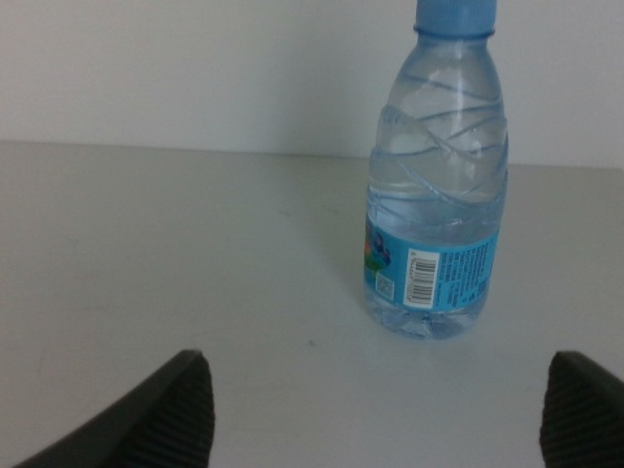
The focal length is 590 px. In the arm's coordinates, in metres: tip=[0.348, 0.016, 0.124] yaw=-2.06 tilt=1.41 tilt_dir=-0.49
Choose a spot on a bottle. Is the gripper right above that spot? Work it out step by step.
Bottle: pixel (441, 151)
Going straight down, the gripper lands: below the image
Error right in the image ≈ 0.031 m
Error up in the image ≈ 0.144 m
Image right, in the arm's axes = (cos(yaw), sin(yaw)) = (cos(-2.06), sin(-2.06)) = (-0.470, -0.883)
Image up, in the arm's axes = (-sin(yaw), cos(yaw)) = (0.883, -0.470)
Move = error right × image right + error up × image up = 0.031 × (-0.470, -0.883) + 0.144 × (0.883, -0.470) = (0.113, -0.095) m
Goal = tip + move = (0.348, 0.016) + (0.113, -0.095) = (0.461, -0.079) m
Distance to move = √(0.113² + (-0.095)²) = 0.148 m
Lined up (within 0.02 m)? 0.148 ≥ 0.02, so no
